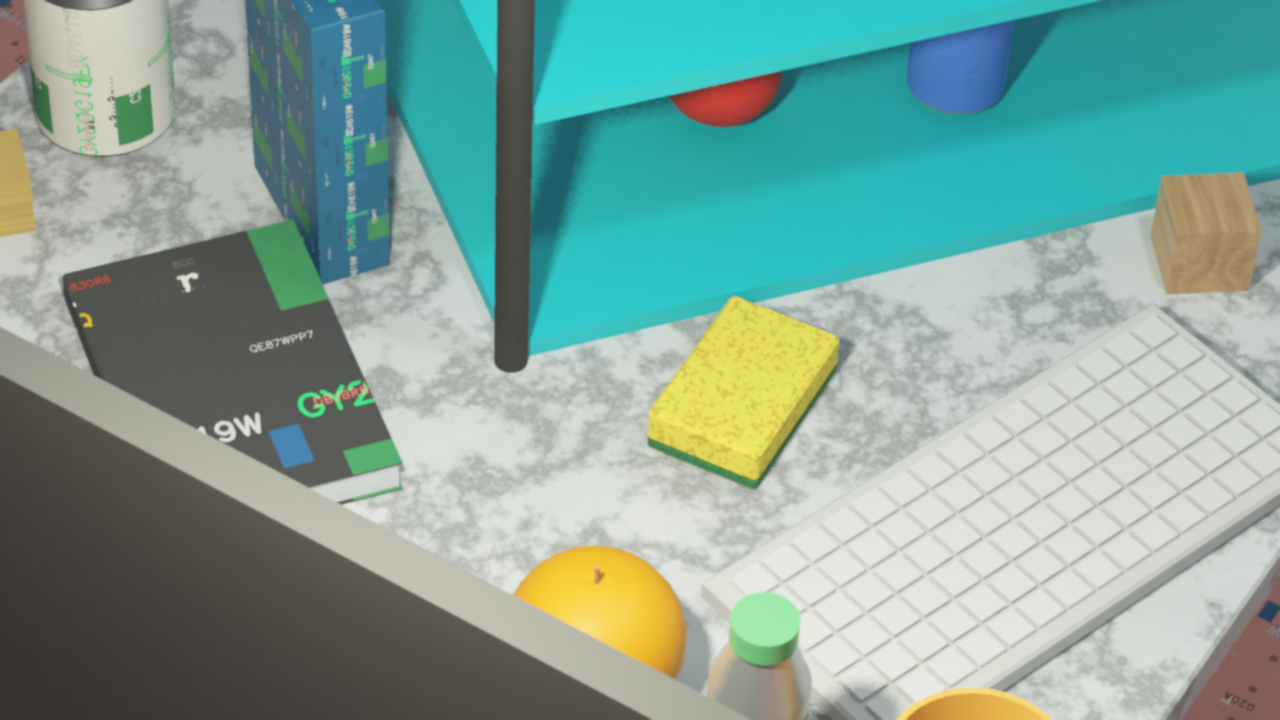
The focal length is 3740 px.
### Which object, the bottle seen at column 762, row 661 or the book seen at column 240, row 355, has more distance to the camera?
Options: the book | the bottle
the book

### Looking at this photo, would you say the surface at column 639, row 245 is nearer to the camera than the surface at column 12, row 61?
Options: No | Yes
Yes

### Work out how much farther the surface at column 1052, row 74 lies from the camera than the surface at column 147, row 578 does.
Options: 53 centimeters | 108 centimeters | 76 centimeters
53 centimeters

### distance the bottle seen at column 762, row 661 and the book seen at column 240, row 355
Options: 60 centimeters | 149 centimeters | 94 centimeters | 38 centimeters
38 centimeters

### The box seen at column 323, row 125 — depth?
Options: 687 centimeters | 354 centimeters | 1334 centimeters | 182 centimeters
182 centimeters

